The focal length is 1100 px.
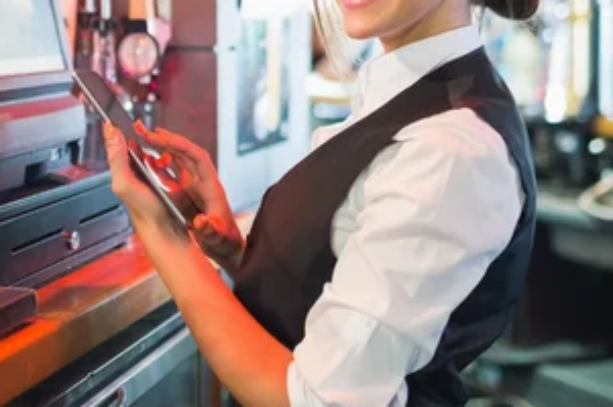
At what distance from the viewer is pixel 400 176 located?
1.15 meters

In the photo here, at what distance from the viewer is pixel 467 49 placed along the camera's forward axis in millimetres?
1328

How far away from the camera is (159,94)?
7.76 feet

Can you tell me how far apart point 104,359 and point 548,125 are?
282 cm

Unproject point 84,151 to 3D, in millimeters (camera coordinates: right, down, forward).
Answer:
(-471, -110, 2330)

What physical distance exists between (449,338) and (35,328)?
530mm

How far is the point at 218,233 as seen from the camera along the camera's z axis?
5.09 feet

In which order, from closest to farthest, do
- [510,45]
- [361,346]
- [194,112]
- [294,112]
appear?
[361,346] < [194,112] < [294,112] < [510,45]

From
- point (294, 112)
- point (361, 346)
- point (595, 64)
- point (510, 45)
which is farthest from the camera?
point (510, 45)

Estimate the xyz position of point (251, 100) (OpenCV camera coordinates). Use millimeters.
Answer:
(-128, -240, 2551)

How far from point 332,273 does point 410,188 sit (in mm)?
164

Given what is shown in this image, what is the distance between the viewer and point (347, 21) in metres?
1.33

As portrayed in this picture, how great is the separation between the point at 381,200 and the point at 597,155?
9.90ft

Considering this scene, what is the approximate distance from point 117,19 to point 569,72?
3408 millimetres

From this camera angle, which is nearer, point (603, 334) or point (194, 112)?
point (194, 112)

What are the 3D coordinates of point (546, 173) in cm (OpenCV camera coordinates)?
(91, -11, 419)

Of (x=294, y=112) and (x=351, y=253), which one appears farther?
(x=294, y=112)

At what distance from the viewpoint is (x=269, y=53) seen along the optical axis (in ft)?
8.87

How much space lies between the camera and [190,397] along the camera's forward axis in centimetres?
198

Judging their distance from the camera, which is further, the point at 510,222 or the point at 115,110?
the point at 115,110

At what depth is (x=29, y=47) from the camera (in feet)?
5.62

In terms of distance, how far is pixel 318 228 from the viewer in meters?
1.26

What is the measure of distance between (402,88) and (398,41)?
0.08 meters
